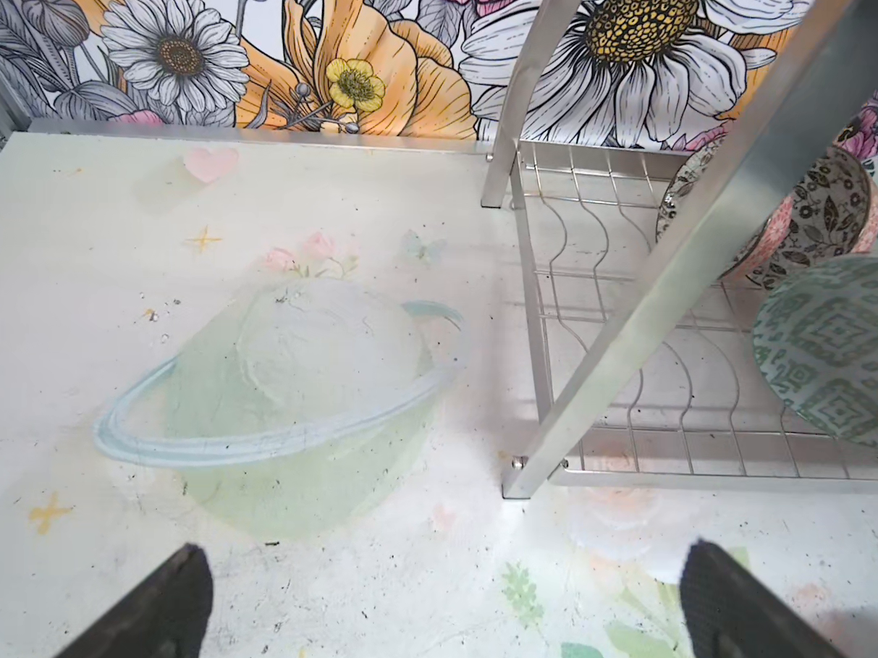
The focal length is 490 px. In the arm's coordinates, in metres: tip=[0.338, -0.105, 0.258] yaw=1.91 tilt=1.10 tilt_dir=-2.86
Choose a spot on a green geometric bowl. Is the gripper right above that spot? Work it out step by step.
Green geometric bowl: at (855, 345)
Where the gripper would land: (401, 651)
Error right in the image ~ 0.273 m
Error up in the image ~ 0.140 m
Image right, in the arm's axes = (cos(yaw), sin(yaw)) = (cos(1.91), sin(1.91)) = (-0.333, 0.943)
Image up, in the arm's axes = (-sin(yaw), cos(yaw)) = (-0.943, -0.333)
Move = error right * image right + error up * image up = 0.273 * (-0.333, 0.943) + 0.140 * (-0.943, -0.333) = (-0.223, 0.211) m
New position = tip + move = (0.338, -0.105) + (-0.223, 0.211) = (0.115, 0.106) m
Distance to move = sqrt((-0.223)**2 + 0.211**2) = 0.307 m
Lined up (within 0.02 m)? 0.307 >= 0.02, so no
